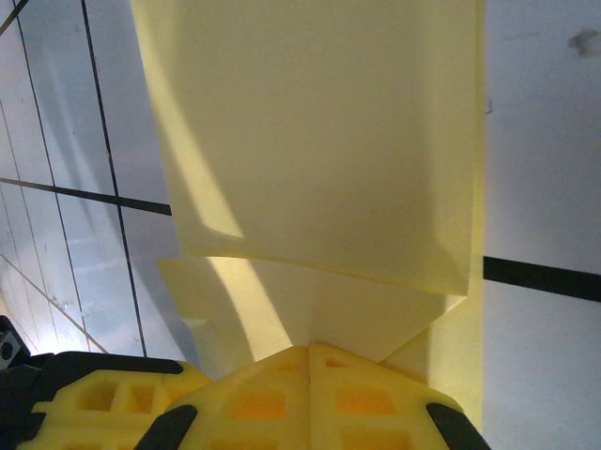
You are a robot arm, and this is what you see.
**Seen from the camera, which is farther off, the point at (x=431, y=214) or the point at (x=137, y=437)? Answer in a sentence.**
The point at (x=137, y=437), it's more distant.

